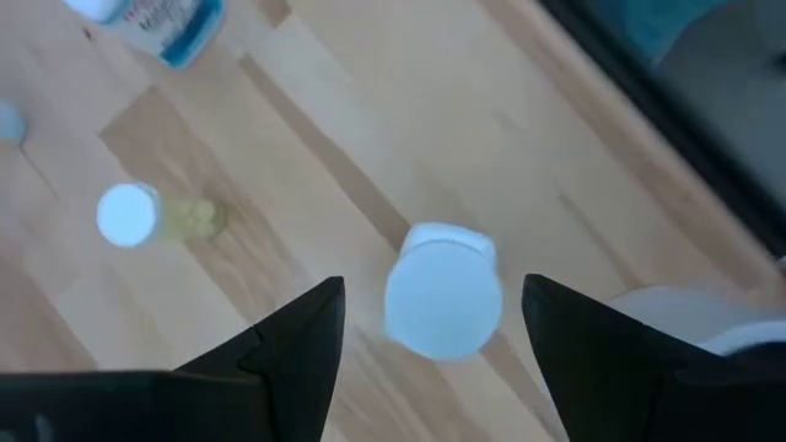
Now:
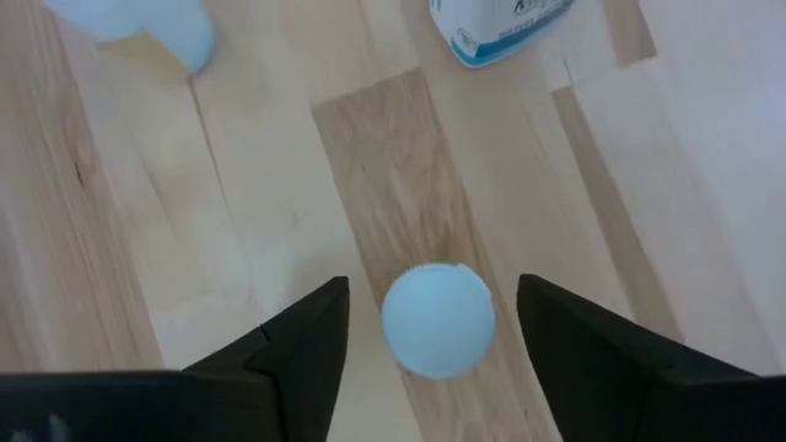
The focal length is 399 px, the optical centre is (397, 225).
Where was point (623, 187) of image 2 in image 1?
[303, 105]
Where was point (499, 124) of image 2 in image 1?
[213, 97]
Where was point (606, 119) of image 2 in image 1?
[277, 66]
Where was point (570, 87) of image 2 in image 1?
[248, 54]
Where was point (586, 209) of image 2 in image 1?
[285, 128]
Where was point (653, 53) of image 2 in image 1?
[289, 11]
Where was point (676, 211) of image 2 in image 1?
[341, 106]
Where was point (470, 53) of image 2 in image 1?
[164, 61]
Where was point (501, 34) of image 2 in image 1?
[164, 44]
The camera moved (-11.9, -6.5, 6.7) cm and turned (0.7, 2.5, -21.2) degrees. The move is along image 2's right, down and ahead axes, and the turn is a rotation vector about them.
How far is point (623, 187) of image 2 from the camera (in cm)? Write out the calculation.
Same point in image 1: (303, 105)
Lens distortion: small
With the camera's turn undone = (303, 105) rotated by (-0.7, -2.5, 21.2) degrees = (335, 80)
Shift in x = 335 − 623 = -288 px
Pixels from centre = 335 − 397 = -62 px
Depth = (focal length × move right − pixels from centre × move ahead) / shift = (399 × (-11.9) − (-62) × 6.7) / (-288) = (-4748.1 − (-415.4)) / (-288) = -4332.7 / (-288) = 15.0 cm
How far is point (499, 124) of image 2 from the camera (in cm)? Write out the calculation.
Same point in image 1: (213, 97)
Lens distortion: small
With the camera's turn undone = (213, 97) rotated by (-0.7, -2.5, 21.2) degrees = (252, 38)
Shift in x = 252 − 499 = -247 px
Pixels from centre = 252 − 397 = -145 px
Depth = (focal length × move right − pixels from centre × move ahead) / shift = (399 × (-11.9) − (-145) × 6.7) / (-247) = (-4748.1 − (-971.5)) / (-247) = -3776.6 / (-247) = 15.3 cm
